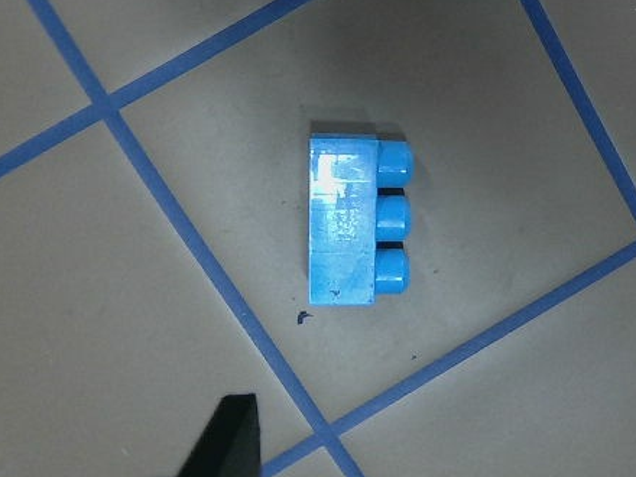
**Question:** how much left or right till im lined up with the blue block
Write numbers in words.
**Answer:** Left: two inches

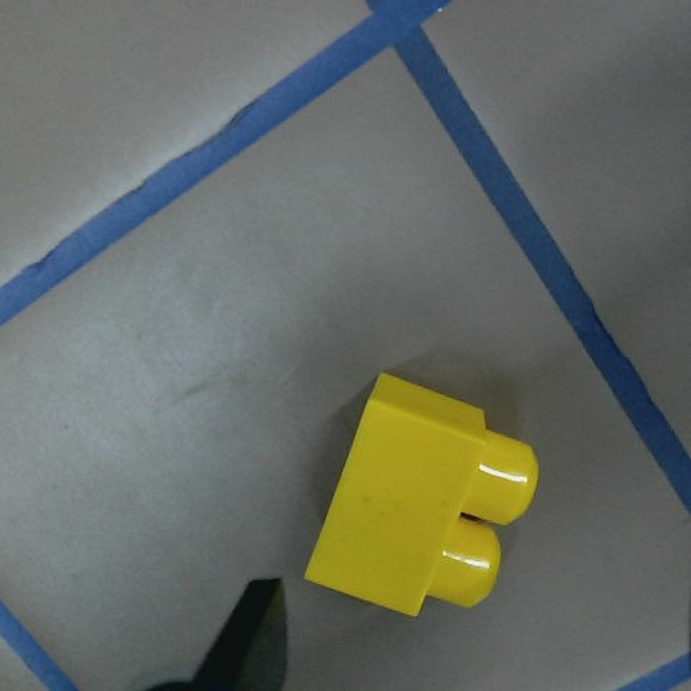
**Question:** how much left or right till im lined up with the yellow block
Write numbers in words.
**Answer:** Left: one inch

